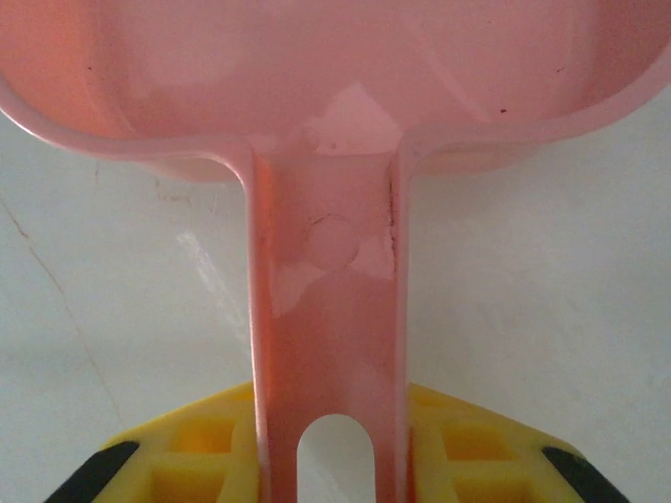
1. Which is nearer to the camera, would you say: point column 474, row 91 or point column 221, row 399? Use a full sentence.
The nearer to the camera, of point column 474, row 91 and point column 221, row 399, is point column 221, row 399.
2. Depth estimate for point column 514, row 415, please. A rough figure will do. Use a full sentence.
In camera coordinates, point column 514, row 415 has a depth of 4 inches.
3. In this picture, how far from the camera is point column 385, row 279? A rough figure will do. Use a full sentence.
Measured from the camera, point column 385, row 279 is 3 inches away.
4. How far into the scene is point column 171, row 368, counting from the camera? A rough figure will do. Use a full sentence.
Point column 171, row 368 has a depth from the camera of 5 inches.
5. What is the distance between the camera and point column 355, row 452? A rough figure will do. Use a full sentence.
In this image, the depth of point column 355, row 452 is roughly 5 inches.
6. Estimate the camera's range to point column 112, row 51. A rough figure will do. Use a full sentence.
The distance from the camera to point column 112, row 51 is 4 inches.
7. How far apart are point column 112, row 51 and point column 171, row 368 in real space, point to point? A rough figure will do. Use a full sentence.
Measured in 3D, the distance from point column 112, row 51 to point column 171, row 368 is 4 inches.
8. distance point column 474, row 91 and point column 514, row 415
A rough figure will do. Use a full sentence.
The direct distance between point column 474, row 91 and point column 514, row 415 works out to 3 inches.
